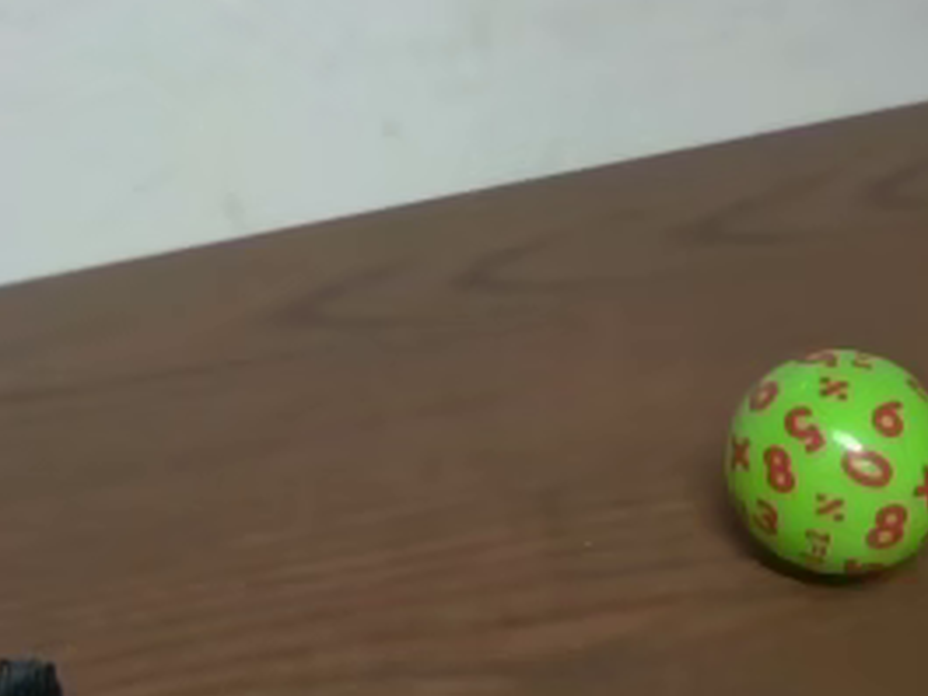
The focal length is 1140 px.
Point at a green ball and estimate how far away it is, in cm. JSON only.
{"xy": [842, 442], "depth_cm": 30.9}
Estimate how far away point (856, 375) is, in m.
0.32
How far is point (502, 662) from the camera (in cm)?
33.0
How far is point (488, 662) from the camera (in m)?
0.33
